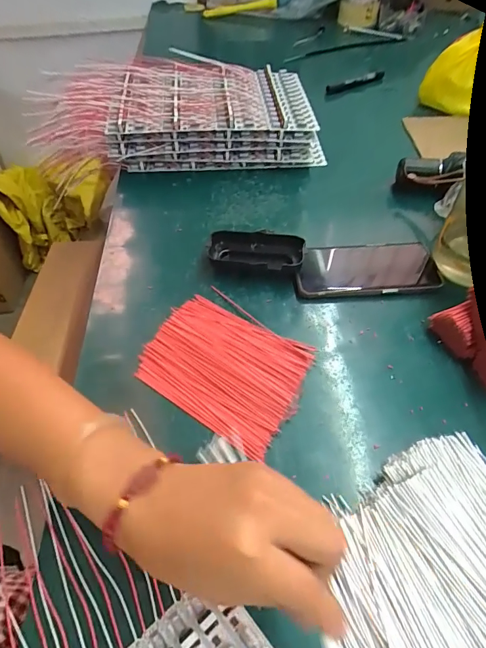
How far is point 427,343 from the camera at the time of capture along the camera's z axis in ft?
1.354

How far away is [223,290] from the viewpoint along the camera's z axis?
0.454 m

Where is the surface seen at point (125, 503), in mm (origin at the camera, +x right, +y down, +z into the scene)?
(-65, 99, 224)

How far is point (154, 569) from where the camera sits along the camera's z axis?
0.219 m

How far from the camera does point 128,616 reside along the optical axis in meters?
0.266

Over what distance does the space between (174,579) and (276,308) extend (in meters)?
0.280

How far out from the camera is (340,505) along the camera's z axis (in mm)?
312

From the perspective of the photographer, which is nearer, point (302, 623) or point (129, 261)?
point (302, 623)

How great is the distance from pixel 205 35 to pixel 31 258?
85.1 cm

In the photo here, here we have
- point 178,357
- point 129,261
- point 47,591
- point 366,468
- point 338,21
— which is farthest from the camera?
point 338,21

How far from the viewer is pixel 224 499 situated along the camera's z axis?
0.201m

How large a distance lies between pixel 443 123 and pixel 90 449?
0.679 m

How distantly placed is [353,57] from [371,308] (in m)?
0.623

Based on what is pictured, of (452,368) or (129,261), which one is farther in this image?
(129,261)

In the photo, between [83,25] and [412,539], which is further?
[83,25]

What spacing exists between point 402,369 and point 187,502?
26.3cm

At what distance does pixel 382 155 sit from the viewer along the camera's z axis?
0.705 meters

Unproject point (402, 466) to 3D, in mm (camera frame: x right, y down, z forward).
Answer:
(123, 111, 315)

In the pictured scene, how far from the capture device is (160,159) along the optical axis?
577 millimetres

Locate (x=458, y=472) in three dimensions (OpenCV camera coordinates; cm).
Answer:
(16.9, 11.7, 31.9)

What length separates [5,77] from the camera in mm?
1007

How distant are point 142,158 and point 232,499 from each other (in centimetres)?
50.9

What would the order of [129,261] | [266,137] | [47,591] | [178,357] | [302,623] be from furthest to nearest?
[266,137] → [129,261] → [178,357] → [47,591] → [302,623]
